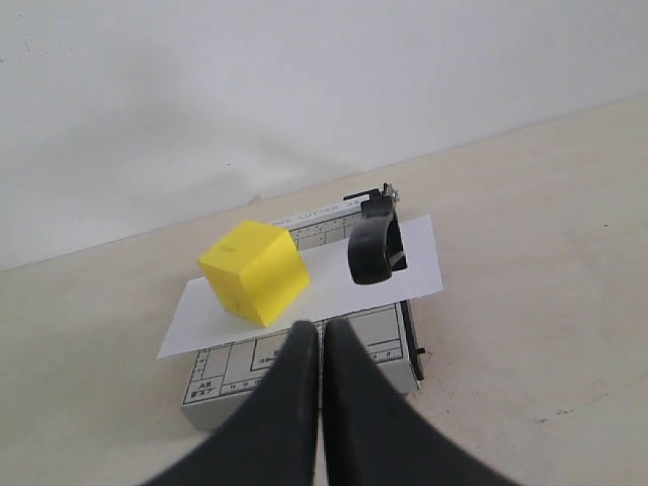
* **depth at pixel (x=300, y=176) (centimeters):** 67.5
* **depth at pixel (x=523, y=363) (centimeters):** 35.3
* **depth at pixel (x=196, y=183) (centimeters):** 68.9
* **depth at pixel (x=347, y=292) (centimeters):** 41.9
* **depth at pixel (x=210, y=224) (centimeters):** 69.3
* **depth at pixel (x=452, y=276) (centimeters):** 44.8
